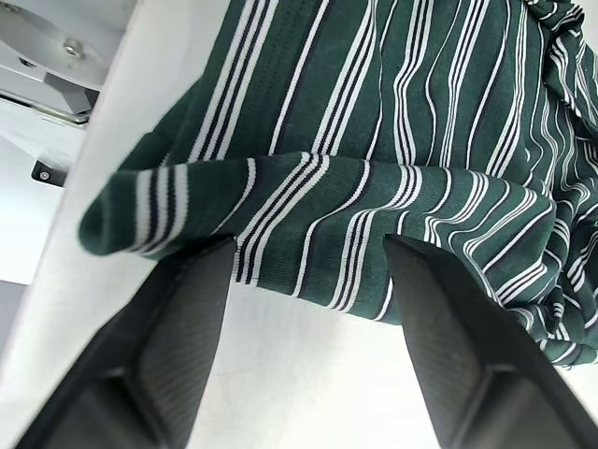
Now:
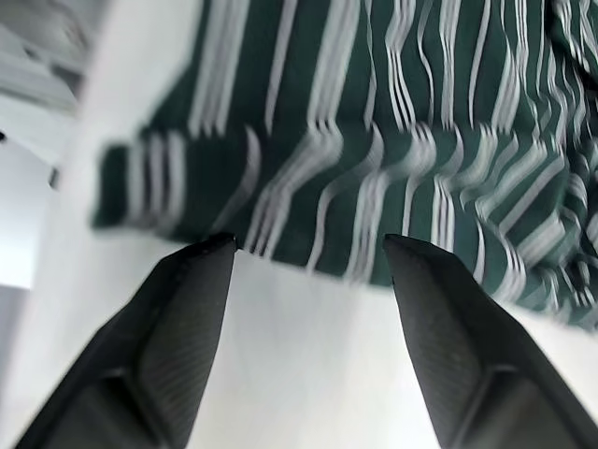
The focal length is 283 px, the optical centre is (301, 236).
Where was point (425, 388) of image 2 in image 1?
on the gripper
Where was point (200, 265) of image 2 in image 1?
on the gripper
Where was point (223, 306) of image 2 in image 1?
on the gripper
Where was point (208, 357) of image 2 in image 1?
on the gripper
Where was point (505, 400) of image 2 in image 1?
on the gripper
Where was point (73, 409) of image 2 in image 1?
on the gripper
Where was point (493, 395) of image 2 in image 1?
on the gripper
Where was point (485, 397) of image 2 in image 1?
on the gripper
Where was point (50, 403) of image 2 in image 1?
on the gripper
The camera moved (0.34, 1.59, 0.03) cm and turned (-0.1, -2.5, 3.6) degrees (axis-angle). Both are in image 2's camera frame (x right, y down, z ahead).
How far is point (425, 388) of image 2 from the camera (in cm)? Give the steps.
Match in image 1: it moves with the camera, so can't triangulate
Depth ≈ 7.2 cm
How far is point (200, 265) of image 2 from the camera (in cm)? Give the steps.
Match in image 1: it moves with the camera, so can't triangulate
Depth ≈ 7.2 cm
